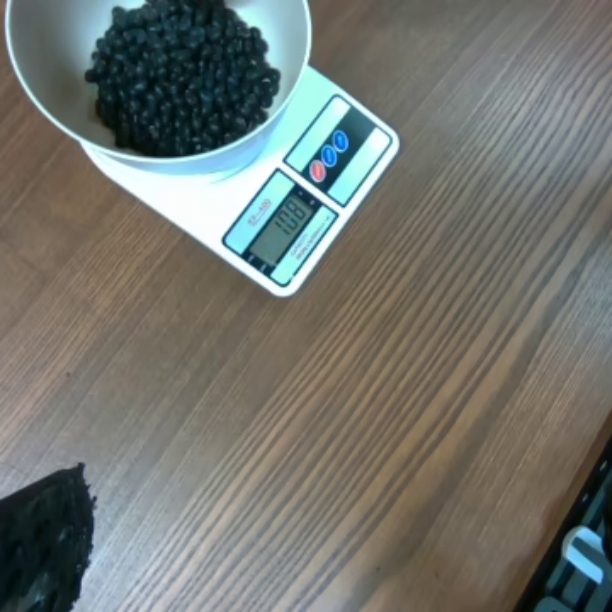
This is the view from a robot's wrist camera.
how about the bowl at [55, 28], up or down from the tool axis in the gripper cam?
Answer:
Up
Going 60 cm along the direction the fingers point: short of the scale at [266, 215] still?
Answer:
No
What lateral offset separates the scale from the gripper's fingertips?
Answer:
6.5 cm to the left
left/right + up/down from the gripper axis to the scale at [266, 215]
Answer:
6.5 cm to the left / 3.8 cm down
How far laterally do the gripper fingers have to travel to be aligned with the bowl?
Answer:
18.4 cm to the left
